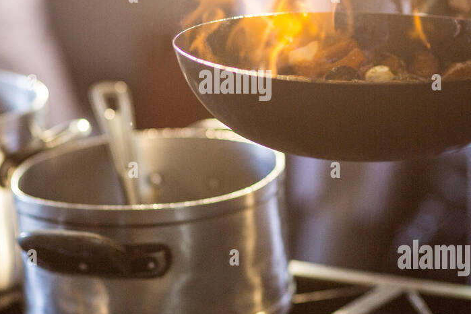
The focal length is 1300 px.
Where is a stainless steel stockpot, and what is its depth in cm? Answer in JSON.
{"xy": [153, 244], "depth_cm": 113.3}
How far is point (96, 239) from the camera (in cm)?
111.6
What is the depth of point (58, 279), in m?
1.170
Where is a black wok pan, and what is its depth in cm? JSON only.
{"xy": [381, 103], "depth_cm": 101.8}
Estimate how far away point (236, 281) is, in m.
1.181
